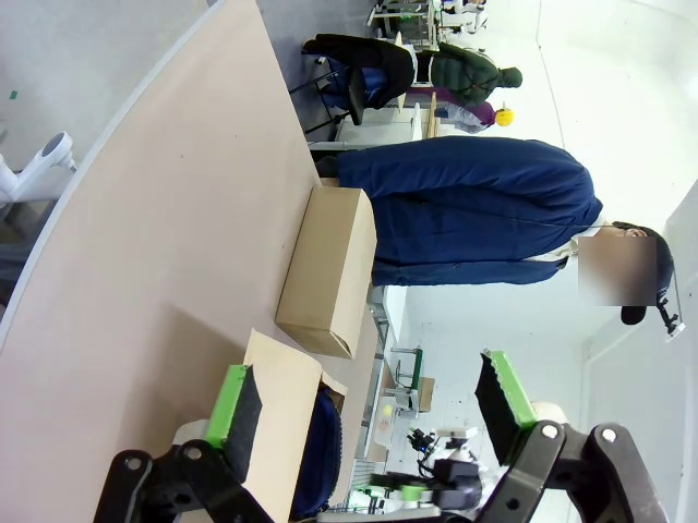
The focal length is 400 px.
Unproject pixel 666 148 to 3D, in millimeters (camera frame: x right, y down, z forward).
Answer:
(2780, -1037, 2540)

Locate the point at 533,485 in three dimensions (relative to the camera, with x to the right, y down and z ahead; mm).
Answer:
(42, 49, 73)

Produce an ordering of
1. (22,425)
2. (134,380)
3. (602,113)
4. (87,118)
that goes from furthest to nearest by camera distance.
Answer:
(602,113) > (87,118) > (134,380) > (22,425)

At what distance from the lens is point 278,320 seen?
0.555m

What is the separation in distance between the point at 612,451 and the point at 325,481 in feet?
1.834

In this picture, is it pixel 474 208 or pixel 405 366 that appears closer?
pixel 474 208

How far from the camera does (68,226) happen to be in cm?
22.3

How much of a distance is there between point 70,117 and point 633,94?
13.218ft

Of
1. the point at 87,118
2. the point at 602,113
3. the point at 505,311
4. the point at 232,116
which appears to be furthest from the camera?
the point at 505,311

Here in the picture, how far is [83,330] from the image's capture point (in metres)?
0.242

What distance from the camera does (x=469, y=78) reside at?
2.610 meters

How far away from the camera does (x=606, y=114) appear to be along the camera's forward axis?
110.18 inches

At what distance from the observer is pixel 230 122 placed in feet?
1.315

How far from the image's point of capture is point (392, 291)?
5.409ft

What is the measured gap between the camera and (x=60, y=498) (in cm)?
20.2

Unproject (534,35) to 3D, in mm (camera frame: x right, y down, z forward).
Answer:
(1782, -2220, 3035)

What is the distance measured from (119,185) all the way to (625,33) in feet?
13.825

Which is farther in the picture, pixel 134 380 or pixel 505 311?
pixel 505 311

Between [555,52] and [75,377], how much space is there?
4.144 meters

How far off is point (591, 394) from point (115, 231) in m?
4.108

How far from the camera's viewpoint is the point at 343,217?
60.2 centimetres

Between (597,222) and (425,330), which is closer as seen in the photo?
(597,222)

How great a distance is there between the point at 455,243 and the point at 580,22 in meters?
3.414
